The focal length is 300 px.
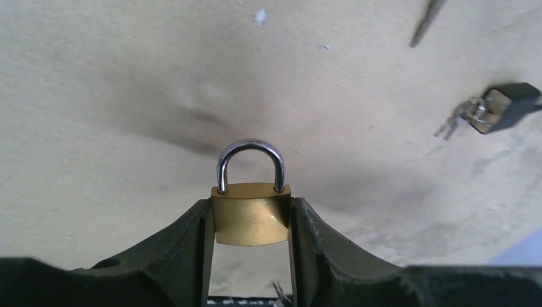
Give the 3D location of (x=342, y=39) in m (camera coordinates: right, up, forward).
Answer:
(0.036, 0.057, 0.147)

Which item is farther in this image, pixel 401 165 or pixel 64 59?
pixel 401 165

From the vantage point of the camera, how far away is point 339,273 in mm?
62

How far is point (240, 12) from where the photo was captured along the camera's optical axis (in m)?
0.123

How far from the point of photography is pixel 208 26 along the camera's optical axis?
0.123 metres

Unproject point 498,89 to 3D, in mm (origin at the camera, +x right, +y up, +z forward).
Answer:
(156, 44, 202)

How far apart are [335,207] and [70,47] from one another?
20.9 cm

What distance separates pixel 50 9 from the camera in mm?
103

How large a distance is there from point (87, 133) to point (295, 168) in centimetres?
12.1

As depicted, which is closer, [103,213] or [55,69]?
[55,69]

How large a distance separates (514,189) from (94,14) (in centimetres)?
44.1

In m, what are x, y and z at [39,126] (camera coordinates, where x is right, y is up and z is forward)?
(-0.102, 0.012, 0.129)

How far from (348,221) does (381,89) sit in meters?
0.140

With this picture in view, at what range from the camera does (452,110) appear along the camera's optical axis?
0.696ft

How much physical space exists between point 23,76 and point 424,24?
18.6 centimetres

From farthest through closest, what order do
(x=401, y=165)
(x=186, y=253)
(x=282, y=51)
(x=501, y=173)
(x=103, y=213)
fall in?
(x=501, y=173), (x=401, y=165), (x=103, y=213), (x=282, y=51), (x=186, y=253)

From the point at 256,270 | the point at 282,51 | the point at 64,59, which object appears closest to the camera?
the point at 64,59

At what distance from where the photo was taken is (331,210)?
25.1 centimetres

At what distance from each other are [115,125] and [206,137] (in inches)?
1.76

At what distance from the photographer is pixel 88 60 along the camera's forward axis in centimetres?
11.7

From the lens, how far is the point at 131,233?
193 mm

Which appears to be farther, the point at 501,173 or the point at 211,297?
the point at 501,173

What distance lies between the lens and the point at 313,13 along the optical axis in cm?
13.4
